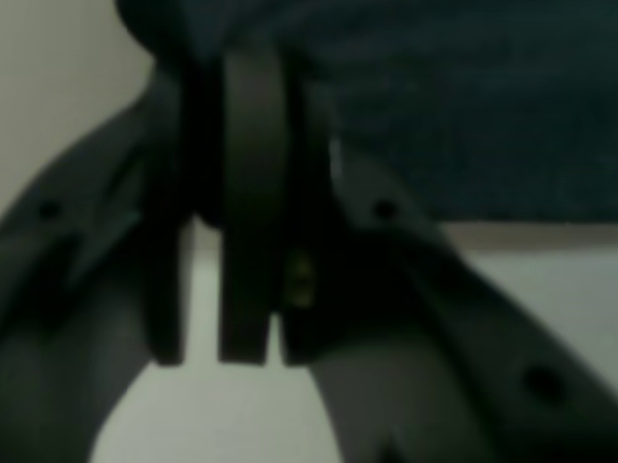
Operator: Identify the one closer to the camera: point (111, 197) or point (107, 15).
Robot: point (111, 197)
Operator: What's nearer the camera in this picture, point (536, 410) or point (2, 127)?
Robot: point (536, 410)
Operator: Estimate the distance that separates point (2, 127) and point (107, 15). (Unit: m) Just the number.
Robot: 0.048
Operator: Which object has the greater depth, point (283, 277) or point (606, 329)?
Robot: point (606, 329)
Operator: Estimate the distance from the camera to point (254, 425). (Unit: m) Just the number.
Robot: 0.237
